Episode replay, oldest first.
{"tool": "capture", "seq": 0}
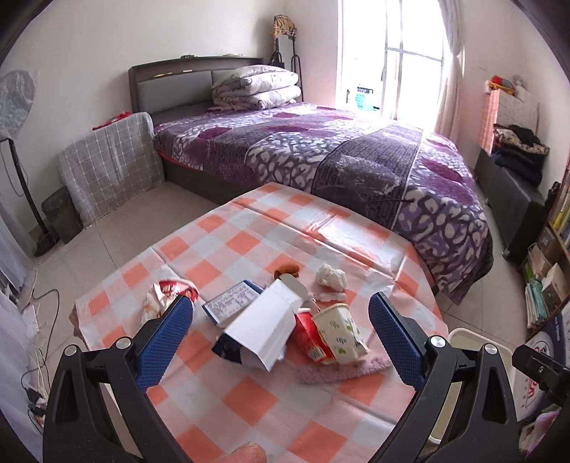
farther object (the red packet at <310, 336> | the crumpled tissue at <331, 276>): the crumpled tissue
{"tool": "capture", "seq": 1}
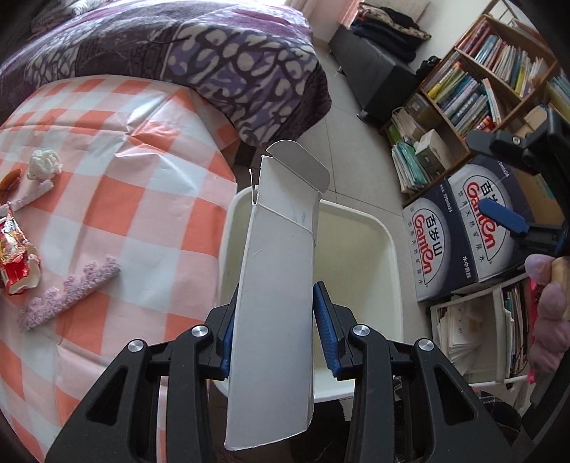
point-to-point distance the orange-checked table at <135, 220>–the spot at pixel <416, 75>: 46.1 inches
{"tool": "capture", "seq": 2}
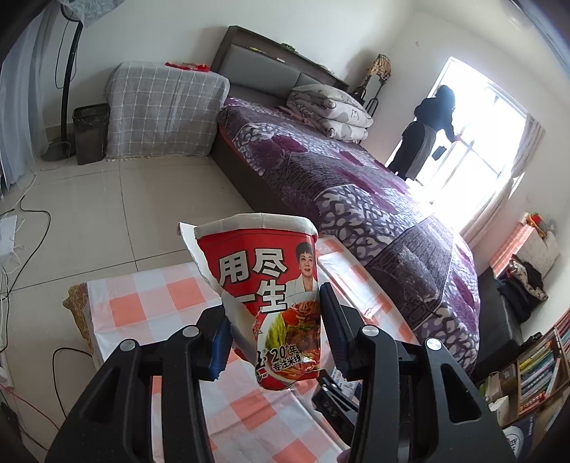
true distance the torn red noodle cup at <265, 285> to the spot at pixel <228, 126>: 46.7 inches
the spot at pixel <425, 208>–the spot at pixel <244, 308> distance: 67.3 inches
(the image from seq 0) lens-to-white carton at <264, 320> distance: 9.4 inches
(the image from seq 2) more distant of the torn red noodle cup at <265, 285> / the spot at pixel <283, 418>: the spot at pixel <283, 418>
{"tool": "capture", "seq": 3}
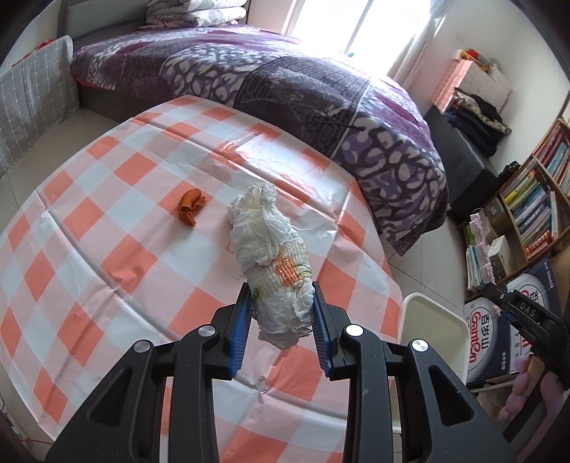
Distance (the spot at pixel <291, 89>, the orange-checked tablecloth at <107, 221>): 17.0 inches
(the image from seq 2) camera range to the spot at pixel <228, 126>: 42.0 inches
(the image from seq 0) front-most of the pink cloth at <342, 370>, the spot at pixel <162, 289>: the pink cloth at <342, 370>
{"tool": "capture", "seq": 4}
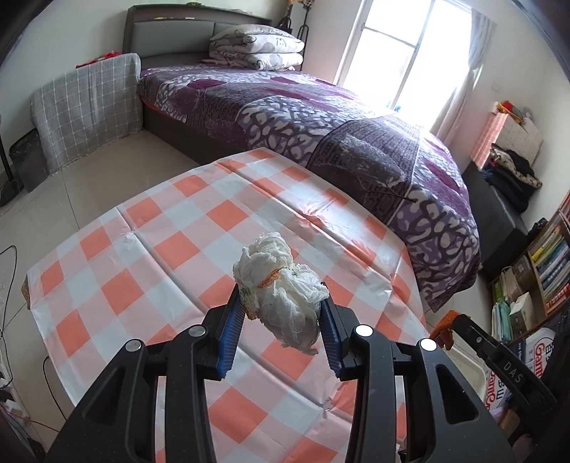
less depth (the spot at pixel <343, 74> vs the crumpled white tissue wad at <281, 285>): the crumpled white tissue wad at <281, 285>
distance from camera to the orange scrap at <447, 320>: 6.0 inches
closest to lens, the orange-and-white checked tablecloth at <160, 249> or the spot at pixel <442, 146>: the orange-and-white checked tablecloth at <160, 249>
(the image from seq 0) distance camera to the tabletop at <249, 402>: 9.0 inches
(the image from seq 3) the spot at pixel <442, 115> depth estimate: 50.2 inches
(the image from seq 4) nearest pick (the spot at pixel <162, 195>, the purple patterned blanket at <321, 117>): the spot at pixel <162, 195>
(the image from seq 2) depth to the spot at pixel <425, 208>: 54.3 inches
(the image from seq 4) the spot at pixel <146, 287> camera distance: 10.3 inches
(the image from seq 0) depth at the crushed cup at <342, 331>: 10.0 inches
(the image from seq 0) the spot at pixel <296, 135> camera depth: 32.1 inches
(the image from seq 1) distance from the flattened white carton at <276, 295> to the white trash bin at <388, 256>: 9.2 inches
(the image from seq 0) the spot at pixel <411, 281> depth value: 15.2 inches
